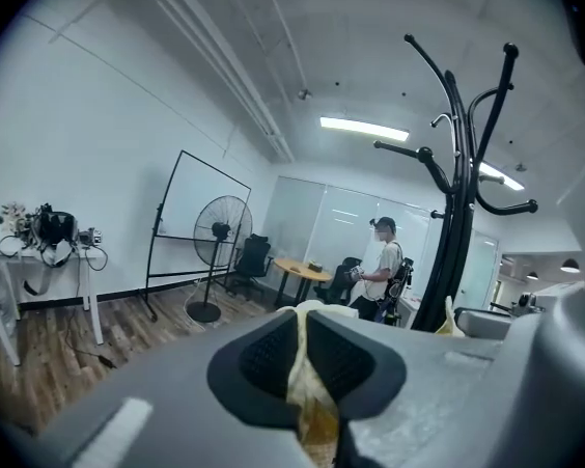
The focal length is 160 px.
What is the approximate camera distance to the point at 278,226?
317.4 centimetres

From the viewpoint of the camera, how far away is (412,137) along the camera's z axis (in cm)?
222.3

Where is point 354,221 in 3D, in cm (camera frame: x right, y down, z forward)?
(114.1, -23.2, 275.9)

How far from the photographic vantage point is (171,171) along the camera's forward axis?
1458 millimetres

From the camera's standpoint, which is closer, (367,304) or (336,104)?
(367,304)

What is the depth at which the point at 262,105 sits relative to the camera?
1.67 meters

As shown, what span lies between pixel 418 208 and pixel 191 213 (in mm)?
3606

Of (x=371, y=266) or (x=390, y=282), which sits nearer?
(x=390, y=282)

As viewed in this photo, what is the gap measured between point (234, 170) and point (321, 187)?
1.63m

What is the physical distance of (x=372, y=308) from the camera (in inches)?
55.39

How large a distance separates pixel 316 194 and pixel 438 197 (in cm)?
243.0

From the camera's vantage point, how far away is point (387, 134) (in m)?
1.64

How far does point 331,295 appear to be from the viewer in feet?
7.23

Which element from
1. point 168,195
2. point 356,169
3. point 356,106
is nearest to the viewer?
point 168,195

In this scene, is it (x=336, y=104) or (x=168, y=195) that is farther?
(x=336, y=104)

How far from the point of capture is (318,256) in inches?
114.04

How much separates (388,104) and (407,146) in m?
1.02

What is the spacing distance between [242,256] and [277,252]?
71.3 centimetres

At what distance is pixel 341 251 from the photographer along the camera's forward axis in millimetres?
2783

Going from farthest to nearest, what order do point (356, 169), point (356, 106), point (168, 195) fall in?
point (356, 169) → point (356, 106) → point (168, 195)

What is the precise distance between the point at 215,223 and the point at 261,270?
1411mm

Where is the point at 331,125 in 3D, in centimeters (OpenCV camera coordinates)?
(52.7, -151.1, 186.5)

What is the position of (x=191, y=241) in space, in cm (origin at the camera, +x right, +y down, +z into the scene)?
(-142.1, 10.0, 198.8)
